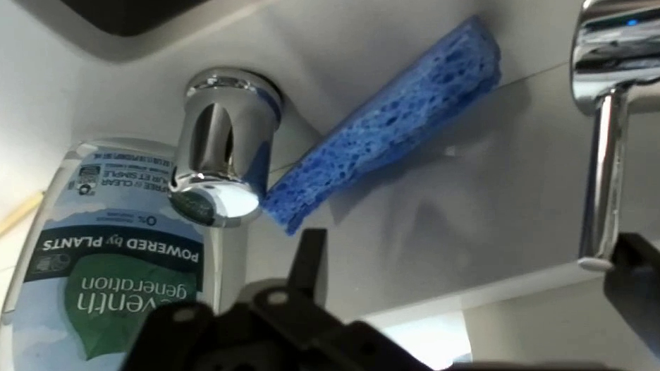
How wide do my fingers need to spread to hold the short chrome cylinder?
A. 2 centimeters
B. 4 centimeters
Answer: B. 4 centimeters
Which is the far one, the blue sponge or the short chrome cylinder?
A. the blue sponge
B. the short chrome cylinder
Answer: B. the short chrome cylinder
Could you tell me how long the short chrome cylinder is in the real world?
A. 4 centimeters
B. 14 centimeters
C. 2 centimeters
D. 7 centimeters
Answer: D. 7 centimeters
